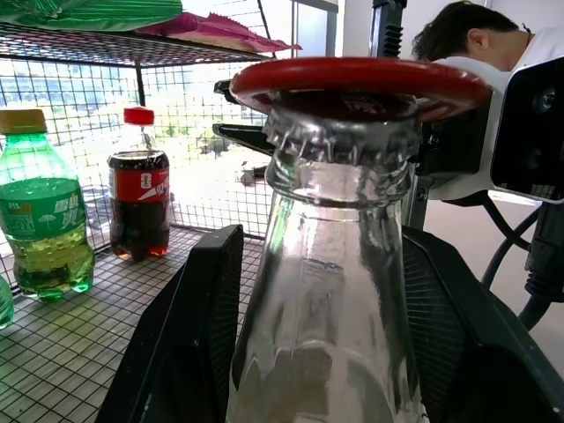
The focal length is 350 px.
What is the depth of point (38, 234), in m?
0.282
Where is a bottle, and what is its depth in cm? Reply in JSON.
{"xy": [41, 203], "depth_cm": 27.4}
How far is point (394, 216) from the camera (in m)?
0.075
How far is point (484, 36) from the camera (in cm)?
92.1
